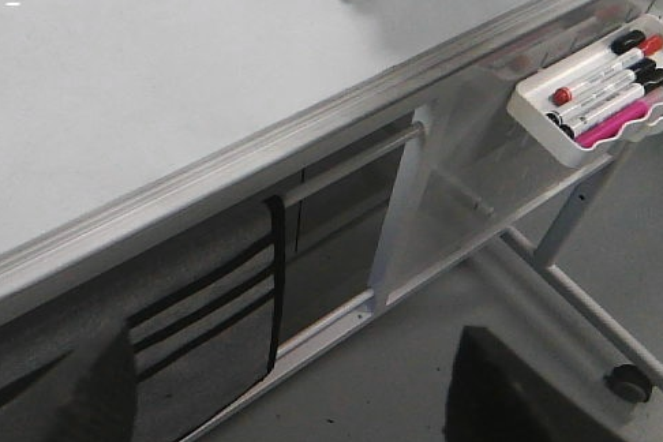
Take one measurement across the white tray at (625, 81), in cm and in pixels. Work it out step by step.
Physical span ≈ 10.1 cm
Edges: (602, 39), (653, 133)
Span in pixels = sqrt((653 - 602)^2 + (133 - 39)^2) = 107 px
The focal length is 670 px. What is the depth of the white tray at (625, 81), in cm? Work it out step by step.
Depth = focal length * physical span / span in pixels = 670 * 10.1 / 107 = 63.2 cm
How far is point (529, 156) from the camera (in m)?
0.740
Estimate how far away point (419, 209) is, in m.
0.637
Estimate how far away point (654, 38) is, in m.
0.646
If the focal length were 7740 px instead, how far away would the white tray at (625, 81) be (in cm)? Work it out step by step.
Depth = focal length * physical span / span in pixels = 7740 * 10.1 / 107 = 730.6 cm
